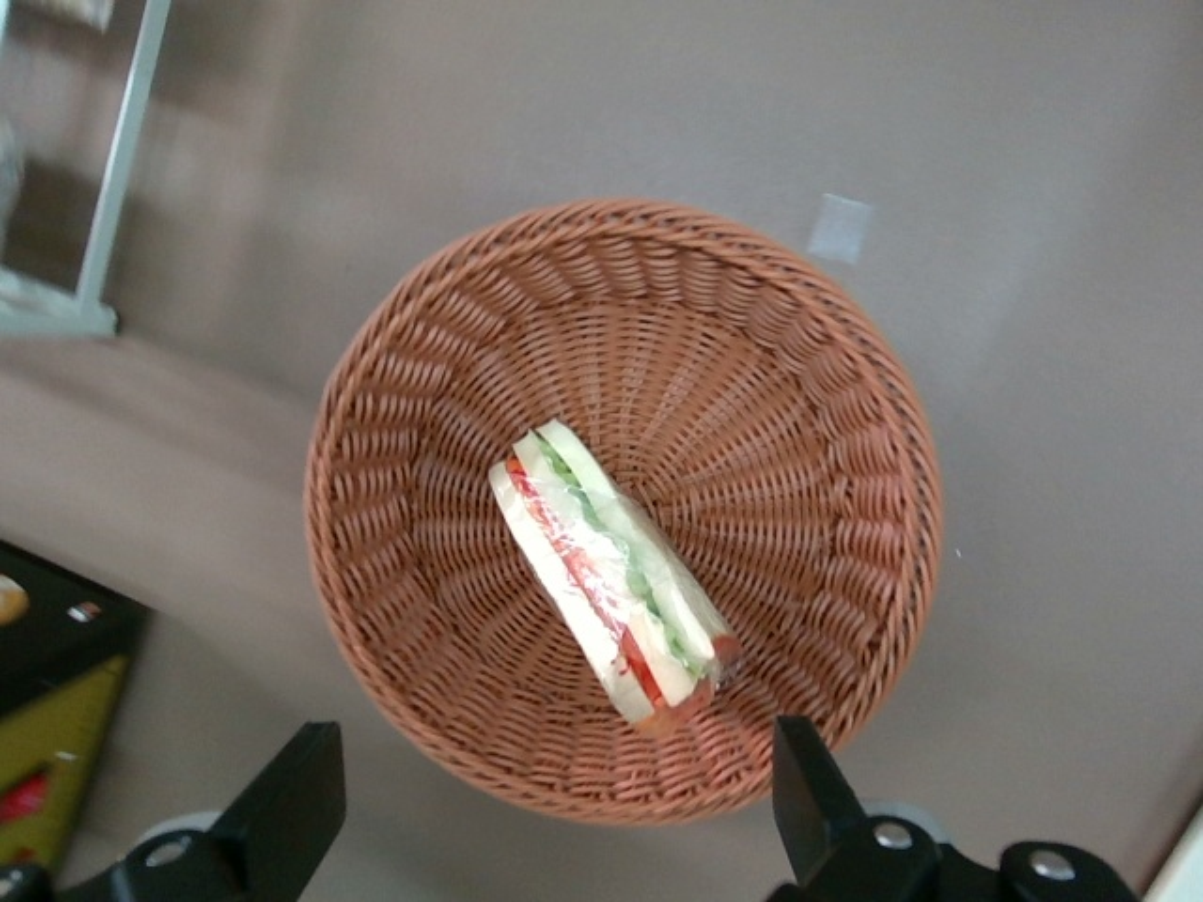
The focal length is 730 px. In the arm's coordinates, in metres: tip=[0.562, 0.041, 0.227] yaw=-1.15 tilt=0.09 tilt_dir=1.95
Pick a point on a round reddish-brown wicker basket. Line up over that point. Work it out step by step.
Round reddish-brown wicker basket: at (734, 389)
Going straight down, the gripper lands at: (608, 527)
Gap right in the image ≈ 0.057 m
Gap up in the image ≈ 0.054 m
Image right, in the arm's axes = (cos(yaw), sin(yaw)) = (cos(-1.15), sin(-1.15)) = (0.408, -0.913)
Image up, in the arm's axes = (-sin(yaw), cos(yaw)) = (0.913, 0.408)
Move = gap right * image right + gap up * image up = 0.057 * (0.408, -0.913) + 0.054 * (0.913, 0.408) = (0.073, -0.030) m
New position = tip + move = (0.562, 0.041) + (0.073, -0.030) = (0.635, 0.011) m
Length of the move = sqrt(0.073^2 + (-0.030)^2) = 0.079 m
Lined up before moving (within 0.02 m)? 0.079 >= 0.02, so no
